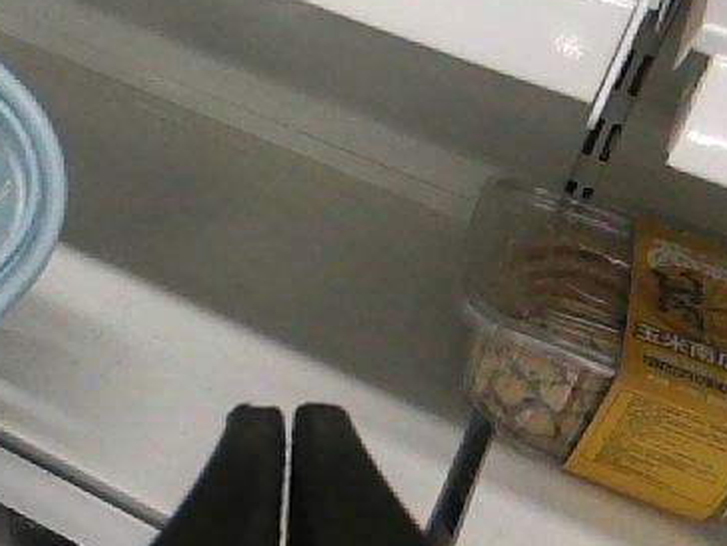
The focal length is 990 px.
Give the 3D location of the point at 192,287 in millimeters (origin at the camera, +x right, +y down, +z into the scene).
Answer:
(-103, 8, 597)

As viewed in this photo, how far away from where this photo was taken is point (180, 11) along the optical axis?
72.1cm

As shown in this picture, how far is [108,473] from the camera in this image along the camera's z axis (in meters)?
0.47

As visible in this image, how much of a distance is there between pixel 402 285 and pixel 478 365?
13.0 centimetres

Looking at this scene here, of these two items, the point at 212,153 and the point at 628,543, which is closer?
the point at 628,543

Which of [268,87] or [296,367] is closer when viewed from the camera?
[296,367]

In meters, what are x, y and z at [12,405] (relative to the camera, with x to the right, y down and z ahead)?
(-0.175, 0.066, 0.489)

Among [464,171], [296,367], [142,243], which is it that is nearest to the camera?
[296,367]

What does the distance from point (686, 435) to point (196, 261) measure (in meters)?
0.30

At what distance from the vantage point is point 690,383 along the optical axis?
0.47 m

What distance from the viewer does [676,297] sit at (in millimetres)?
524

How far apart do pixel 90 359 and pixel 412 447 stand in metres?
0.18

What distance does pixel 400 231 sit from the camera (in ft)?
2.27

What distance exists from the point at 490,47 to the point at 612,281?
28.3 cm

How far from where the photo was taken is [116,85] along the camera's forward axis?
76.9cm

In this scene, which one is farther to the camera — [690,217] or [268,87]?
[268,87]

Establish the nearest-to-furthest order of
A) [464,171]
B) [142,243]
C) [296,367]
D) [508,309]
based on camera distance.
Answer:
[508,309], [296,367], [142,243], [464,171]

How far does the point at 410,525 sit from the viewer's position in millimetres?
91

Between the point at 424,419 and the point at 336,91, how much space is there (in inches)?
10.52

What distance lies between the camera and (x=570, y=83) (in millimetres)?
270

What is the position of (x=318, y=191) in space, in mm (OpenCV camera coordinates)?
(-32, -60, 711)

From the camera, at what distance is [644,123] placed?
63.9 centimetres
